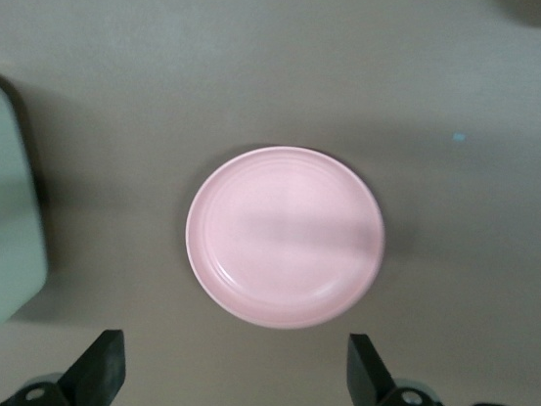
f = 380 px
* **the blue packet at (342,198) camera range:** No blue packet in this image.
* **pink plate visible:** Yes.
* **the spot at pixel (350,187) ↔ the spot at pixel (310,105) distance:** 9.0 cm.
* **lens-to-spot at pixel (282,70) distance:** 35.5 cm.
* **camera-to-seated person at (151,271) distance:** Can't see any seated person.
